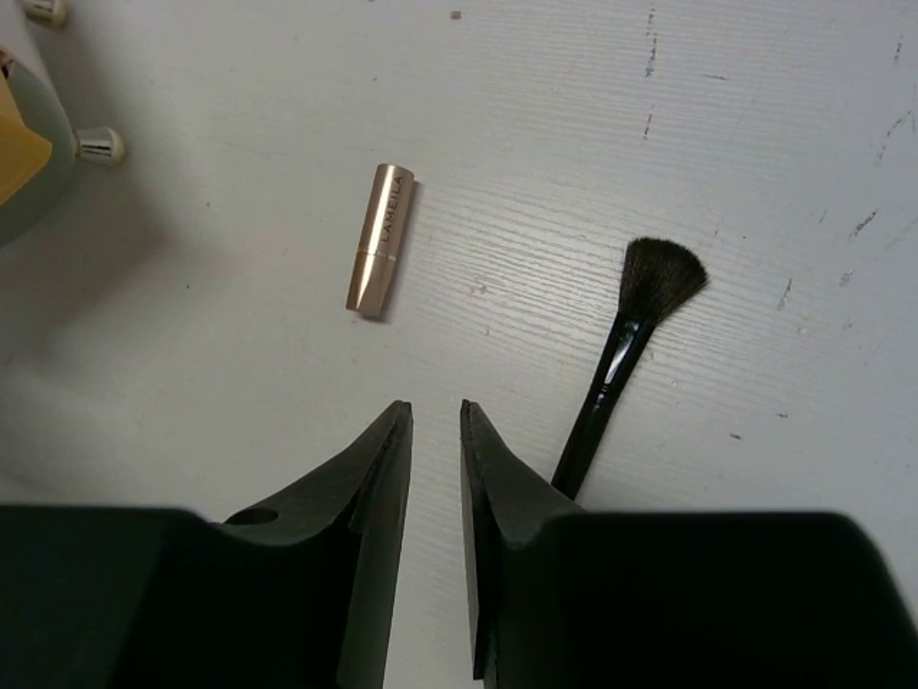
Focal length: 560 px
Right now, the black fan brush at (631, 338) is 14.8cm from the gripper tips.
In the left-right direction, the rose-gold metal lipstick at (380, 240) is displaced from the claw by 3.6cm left.
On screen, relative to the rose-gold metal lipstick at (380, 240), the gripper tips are lower.
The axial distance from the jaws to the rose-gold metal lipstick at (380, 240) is 15.1cm.
